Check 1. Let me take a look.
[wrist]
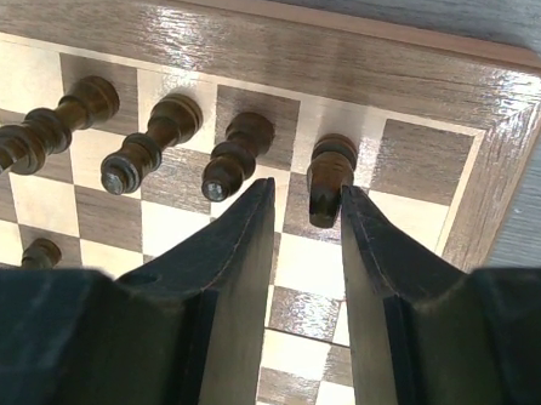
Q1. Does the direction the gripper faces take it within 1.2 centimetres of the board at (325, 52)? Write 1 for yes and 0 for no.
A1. 0

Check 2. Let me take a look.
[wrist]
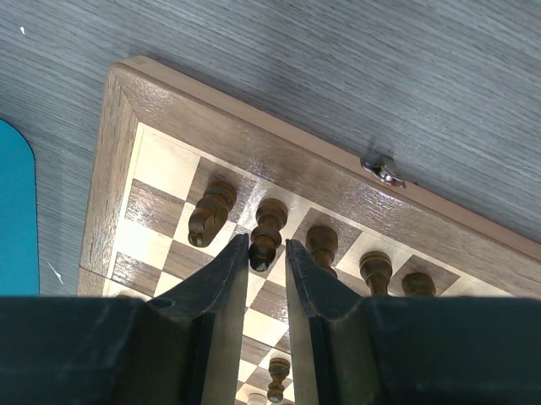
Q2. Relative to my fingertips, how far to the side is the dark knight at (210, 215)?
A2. Left 2.5 centimetres.

